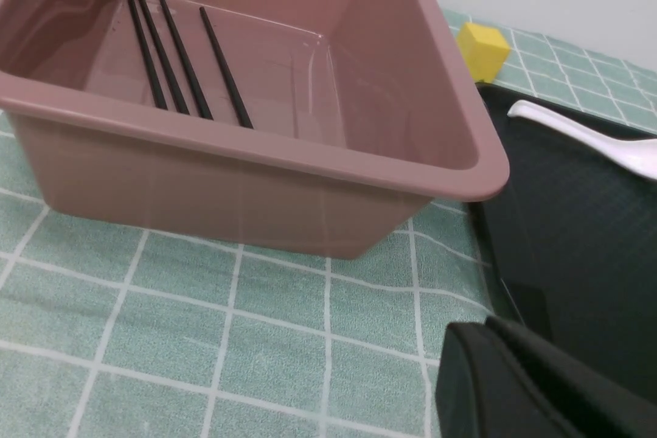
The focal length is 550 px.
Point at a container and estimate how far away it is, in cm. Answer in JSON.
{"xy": [371, 140], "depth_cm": 32.4}
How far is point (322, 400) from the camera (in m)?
0.23
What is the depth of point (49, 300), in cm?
22.3
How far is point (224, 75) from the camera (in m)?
0.37
